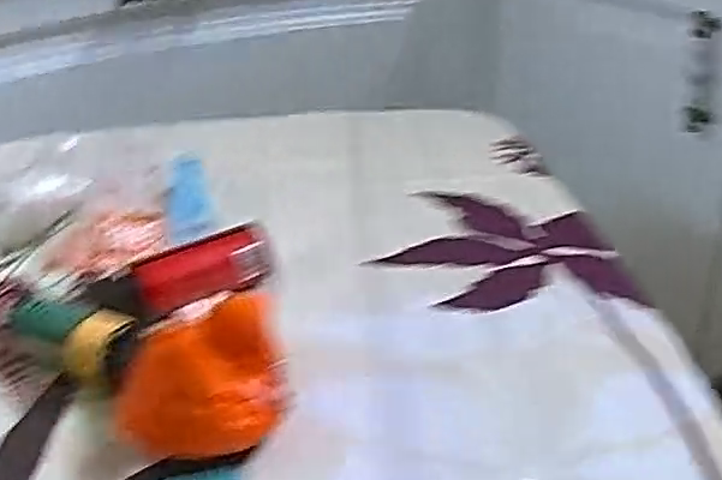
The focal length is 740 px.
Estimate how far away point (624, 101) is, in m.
0.740
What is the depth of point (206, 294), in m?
0.275
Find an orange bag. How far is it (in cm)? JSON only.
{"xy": [202, 391], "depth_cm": 18.4}
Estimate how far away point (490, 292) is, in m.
0.279
